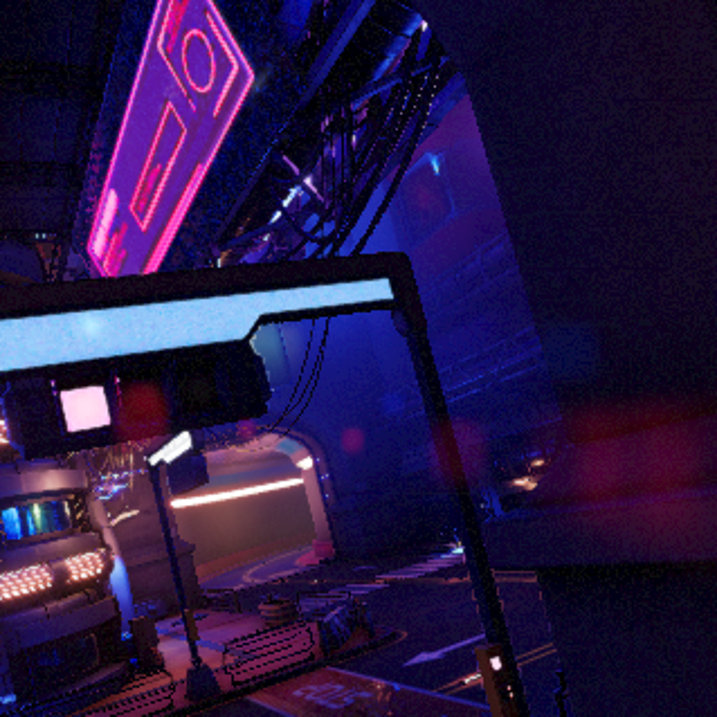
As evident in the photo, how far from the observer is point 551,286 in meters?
6.94

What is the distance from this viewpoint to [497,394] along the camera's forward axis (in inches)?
1692

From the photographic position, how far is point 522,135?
7060 mm

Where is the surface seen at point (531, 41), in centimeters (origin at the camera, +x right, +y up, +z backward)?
(148, 274, -685)

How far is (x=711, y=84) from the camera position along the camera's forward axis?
5.51 m

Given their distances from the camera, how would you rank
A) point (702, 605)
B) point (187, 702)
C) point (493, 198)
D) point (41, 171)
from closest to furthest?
point (702, 605) < point (187, 702) < point (41, 171) < point (493, 198)

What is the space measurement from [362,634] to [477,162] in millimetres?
38019

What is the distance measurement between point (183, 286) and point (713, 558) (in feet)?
17.8

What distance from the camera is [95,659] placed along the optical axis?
23.0m

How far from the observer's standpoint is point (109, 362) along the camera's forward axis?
7.03 meters

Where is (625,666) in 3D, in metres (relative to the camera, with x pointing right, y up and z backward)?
(2.24, -2.64, -6.08)

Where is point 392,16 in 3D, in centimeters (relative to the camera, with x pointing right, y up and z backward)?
(41, 480, -1096)

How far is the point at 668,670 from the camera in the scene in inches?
225

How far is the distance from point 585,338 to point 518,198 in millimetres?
1514

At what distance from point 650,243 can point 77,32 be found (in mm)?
14362

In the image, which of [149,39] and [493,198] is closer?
[149,39]

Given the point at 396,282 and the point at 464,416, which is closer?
the point at 396,282

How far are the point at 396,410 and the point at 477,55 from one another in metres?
42.7

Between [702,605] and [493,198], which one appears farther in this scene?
[493,198]

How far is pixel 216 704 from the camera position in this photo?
18.6 metres

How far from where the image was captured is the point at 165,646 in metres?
30.0

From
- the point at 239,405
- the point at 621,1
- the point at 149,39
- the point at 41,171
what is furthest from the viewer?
the point at 41,171

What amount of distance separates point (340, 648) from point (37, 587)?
9547 mm
